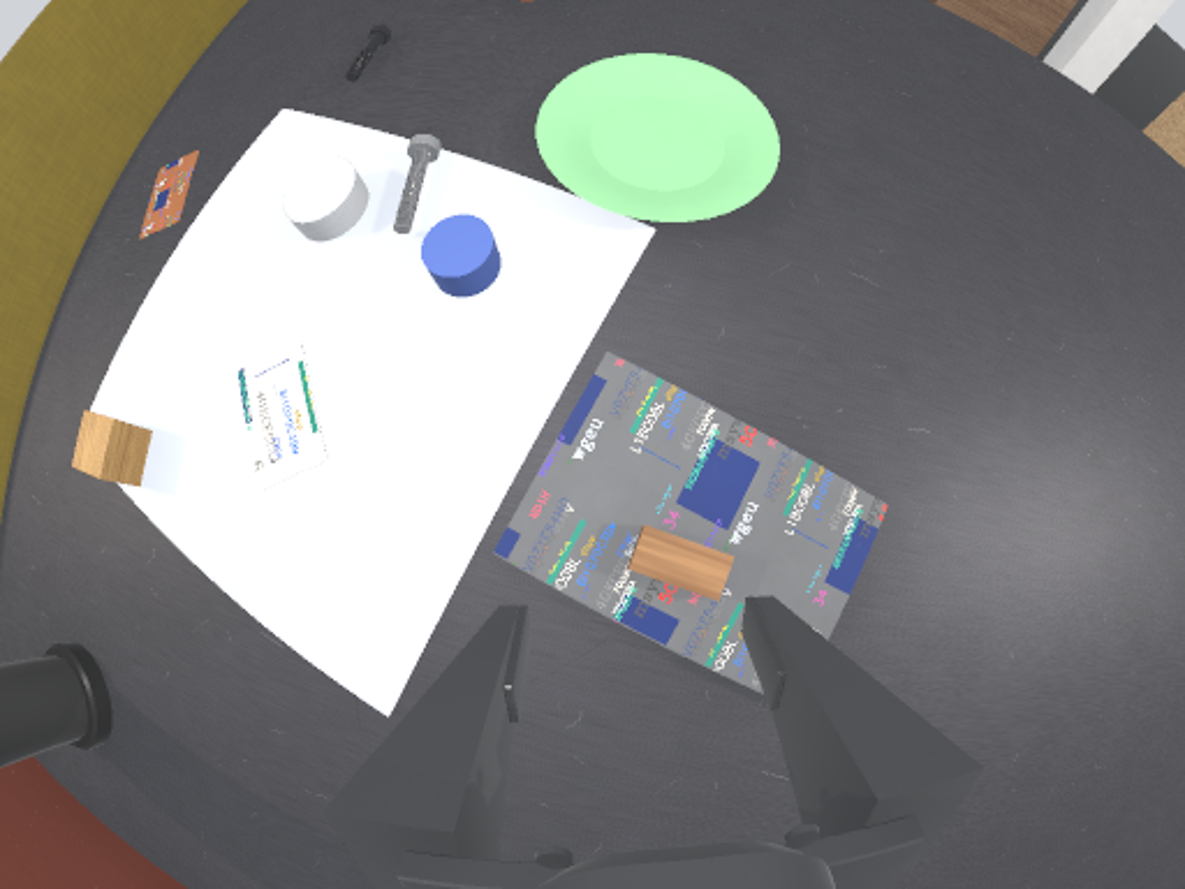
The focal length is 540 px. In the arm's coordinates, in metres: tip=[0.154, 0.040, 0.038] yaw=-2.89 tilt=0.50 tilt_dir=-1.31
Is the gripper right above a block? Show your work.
Block: at (681, 563)
Where the gripper would land: (622, 586)
Gap right in the image ≈ 0.028 m
Gap up in the image ≈ 0.010 m
Image right, in the arm's axes = (cos(yaw), sin(yaw)) = (cos(-2.89), sin(-2.89)) = (-0.969, -0.249)
Image up, in the arm's axes = (-sin(yaw), cos(yaw)) = (0.249, -0.969)
Move = gap right · image right + gap up · image up = 0.028 · (-0.969, -0.249) + 0.010 · (0.249, -0.969) = (-0.025, -0.017) m
Goal = tip + move = (0.154, 0.040) + (-0.025, -0.017) = (0.129, 0.023) m
Length of the move = √((-0.025)² + (-0.017)²) = 0.030 m
Lined up (within 0.02 m)? 0.030 ≥ 0.02, so no
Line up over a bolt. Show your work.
Bolt: at (422, 158)
Where the gripper would land: (622, 586)
Gap right in the image ≈ -0.123 m
Gap up in the image ≈ 0.271 m
Image right, in the arm's axes = (cos(yaw), sin(yaw)) = (cos(-2.89), sin(-2.89)) = (-0.969, -0.249)
Image up, in the arm's axes = (-sin(yaw), cos(yaw)) = (0.249, -0.969)
Move = gap right · image right + gap up · image up = -0.123 · (-0.969, -0.249) + 0.271 · (0.249, -0.969) = (0.187, -0.232) m
Goal = tip + move = (0.154, 0.040) + (0.187, -0.232) = (0.341, -0.192) m
Length of the move = √(0.187² + (-0.232)²) = 0.298 m
Already lined up (within 0.02 m)? 0.298 ≥ 0.02, so no
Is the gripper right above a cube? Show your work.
Cube: at (112, 450)
Where the gripper would land: (622, 586)
Gap right in the image ≈ -0.338 m
Gap up in the image ≈ 0.074 m
Image right, in the arm's axes = (cos(yaw), sin(yaw)) = (cos(-2.89), sin(-2.89)) = (-0.969, -0.249)
Image up, in the arm's axes = (-sin(yaw), cos(yaw)) = (0.249, -0.969)
Move = gap right · image right + gap up · image up = -0.338 · (-0.969, -0.249) + 0.074 · (0.249, -0.969) = (0.346, 0.012) m
Goal = tip + move = (0.154, 0.040) + (0.346, 0.012) = (0.500, 0.052) m
Length of the move = √(0.346² + 0.012²) = 0.346 m
Lined up (within 0.02 m)? 0.346 ≥ 0.02, so no
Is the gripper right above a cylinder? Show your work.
Cylinder: at (461, 255)
Where the gripper would land: (622, 586)
Gap right in the image ≈ -0.085 m
Gap up in the image ≈ 0.181 m
Image right, in the arm's axes = (cos(yaw), sin(yaw)) = (cos(-2.89), sin(-2.89)) = (-0.969, -0.249)
Image up, in the arm's axes = (-sin(yaw), cos(yaw)) = (0.249, -0.969)
Move = gap right · image right + gap up · image up = -0.085 · (-0.969, -0.249) + 0.181 · (0.249, -0.969) = (0.127, -0.154) m
Goal = tip + move = (0.154, 0.040) + (0.127, -0.154) = (0.281, -0.114) m
Length of the move = √(0.127² + (-0.154)²) = 0.200 m
Lined up (within 0.02 m)? 0.200 ≥ 0.02, so no
